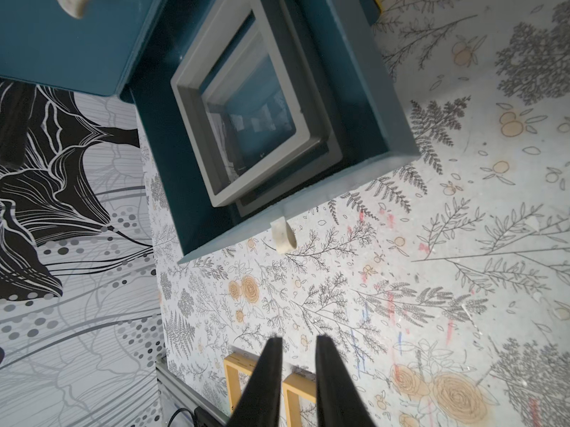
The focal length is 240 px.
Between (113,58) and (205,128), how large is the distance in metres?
0.072

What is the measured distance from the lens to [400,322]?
0.217 metres

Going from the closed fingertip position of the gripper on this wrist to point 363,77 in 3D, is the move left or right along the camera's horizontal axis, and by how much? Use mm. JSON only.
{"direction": "right", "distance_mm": 23}

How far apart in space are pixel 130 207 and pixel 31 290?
0.229m

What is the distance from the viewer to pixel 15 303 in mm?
488

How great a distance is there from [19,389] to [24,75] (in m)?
0.616

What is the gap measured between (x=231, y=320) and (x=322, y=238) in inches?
9.34

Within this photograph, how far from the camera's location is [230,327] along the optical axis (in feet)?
1.335

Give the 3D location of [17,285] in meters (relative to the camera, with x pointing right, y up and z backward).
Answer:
(-0.512, -0.130, -0.490)

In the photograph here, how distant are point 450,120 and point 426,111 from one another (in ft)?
0.064

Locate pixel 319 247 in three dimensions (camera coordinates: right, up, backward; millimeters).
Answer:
(40, -36, -270)

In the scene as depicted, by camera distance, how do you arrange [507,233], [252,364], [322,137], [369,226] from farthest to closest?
[252,364] > [369,226] > [507,233] > [322,137]

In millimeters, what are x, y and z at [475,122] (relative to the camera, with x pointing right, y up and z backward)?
(139, 62, -166)

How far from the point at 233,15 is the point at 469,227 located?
8.74 inches

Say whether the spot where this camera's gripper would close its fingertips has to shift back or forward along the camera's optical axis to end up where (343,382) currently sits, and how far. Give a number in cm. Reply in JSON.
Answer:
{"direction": "back", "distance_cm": 2.7}

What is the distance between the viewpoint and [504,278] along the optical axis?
163mm

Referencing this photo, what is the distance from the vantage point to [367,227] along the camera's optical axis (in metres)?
0.230

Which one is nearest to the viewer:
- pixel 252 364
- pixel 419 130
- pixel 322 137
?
pixel 322 137

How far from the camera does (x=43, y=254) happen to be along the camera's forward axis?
0.516 m

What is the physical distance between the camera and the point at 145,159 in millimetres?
576

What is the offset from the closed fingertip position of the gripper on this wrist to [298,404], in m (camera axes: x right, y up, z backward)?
(0.012, -0.184, -0.219)

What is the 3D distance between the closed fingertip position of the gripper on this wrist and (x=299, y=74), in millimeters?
134

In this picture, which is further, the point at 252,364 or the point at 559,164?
the point at 252,364

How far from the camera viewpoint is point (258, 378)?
72mm

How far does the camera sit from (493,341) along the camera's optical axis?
0.561 ft

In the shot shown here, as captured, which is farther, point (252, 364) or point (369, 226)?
point (252, 364)

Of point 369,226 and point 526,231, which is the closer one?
point 526,231
